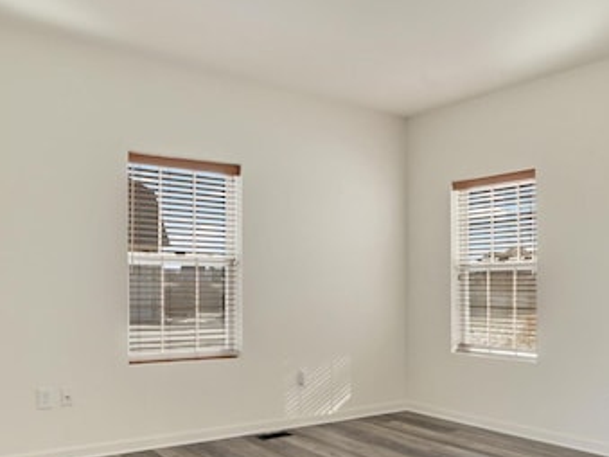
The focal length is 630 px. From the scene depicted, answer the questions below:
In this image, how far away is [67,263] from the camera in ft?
13.3

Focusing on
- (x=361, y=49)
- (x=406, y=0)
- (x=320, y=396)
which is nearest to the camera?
(x=406, y=0)

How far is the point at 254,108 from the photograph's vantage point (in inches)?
192

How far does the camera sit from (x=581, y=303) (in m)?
4.13

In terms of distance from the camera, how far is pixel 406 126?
5715 millimetres

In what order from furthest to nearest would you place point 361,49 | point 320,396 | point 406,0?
1. point 320,396
2. point 361,49
3. point 406,0

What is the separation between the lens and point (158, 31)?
3977 millimetres

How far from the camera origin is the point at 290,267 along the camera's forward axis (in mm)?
4929

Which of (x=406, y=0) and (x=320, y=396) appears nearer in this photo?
(x=406, y=0)

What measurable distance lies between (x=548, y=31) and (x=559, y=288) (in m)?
1.69

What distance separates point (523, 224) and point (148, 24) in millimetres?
2910

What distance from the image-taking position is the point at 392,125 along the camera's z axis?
5.66 meters

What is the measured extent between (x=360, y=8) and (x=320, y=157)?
1745mm

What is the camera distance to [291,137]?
5.05m

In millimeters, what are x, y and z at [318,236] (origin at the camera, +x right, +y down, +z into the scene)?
(126, 76, 5107)

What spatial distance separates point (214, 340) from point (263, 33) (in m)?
2.16

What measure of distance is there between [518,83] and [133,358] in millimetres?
3394

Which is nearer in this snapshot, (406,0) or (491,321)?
(406,0)

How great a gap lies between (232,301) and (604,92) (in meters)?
2.98

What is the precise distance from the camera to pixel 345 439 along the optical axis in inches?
173

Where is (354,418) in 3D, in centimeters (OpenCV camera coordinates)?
(43, 159, 510)

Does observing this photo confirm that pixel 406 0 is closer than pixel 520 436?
Yes

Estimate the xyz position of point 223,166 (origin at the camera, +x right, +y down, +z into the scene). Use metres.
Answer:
(-0.58, -0.44, 4.72)
